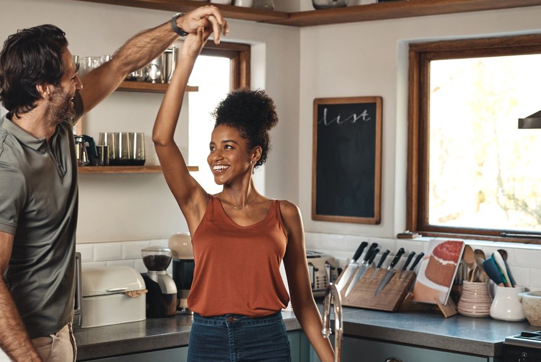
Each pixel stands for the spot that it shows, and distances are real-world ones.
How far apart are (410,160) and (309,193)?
61 centimetres

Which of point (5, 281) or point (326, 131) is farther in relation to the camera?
point (326, 131)

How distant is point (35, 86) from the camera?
8.03ft

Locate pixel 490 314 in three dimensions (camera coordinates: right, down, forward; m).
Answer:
(1.00, 0.61, 4.22)

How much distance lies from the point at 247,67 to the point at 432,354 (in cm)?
194

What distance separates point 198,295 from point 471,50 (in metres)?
2.45

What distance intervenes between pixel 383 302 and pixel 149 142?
4.49ft

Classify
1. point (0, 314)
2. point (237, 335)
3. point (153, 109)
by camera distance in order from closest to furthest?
point (0, 314), point (237, 335), point (153, 109)

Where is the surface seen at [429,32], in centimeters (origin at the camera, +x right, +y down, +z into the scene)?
(79, -74, 468)

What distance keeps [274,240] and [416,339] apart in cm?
125

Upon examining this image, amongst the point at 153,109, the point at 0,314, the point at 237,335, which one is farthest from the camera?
the point at 153,109

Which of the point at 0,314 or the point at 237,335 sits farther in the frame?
the point at 237,335

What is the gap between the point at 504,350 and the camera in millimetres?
3670

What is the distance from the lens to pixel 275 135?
198 inches

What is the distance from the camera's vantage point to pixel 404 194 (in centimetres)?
486

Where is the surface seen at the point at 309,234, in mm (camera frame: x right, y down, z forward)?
(216, 298, 5132)

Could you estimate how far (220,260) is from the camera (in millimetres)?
2781

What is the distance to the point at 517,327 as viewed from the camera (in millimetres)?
4035

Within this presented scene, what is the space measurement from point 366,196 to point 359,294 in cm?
60

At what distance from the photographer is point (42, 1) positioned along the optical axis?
402 cm

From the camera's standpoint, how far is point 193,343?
277 centimetres

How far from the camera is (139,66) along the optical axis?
3.10m
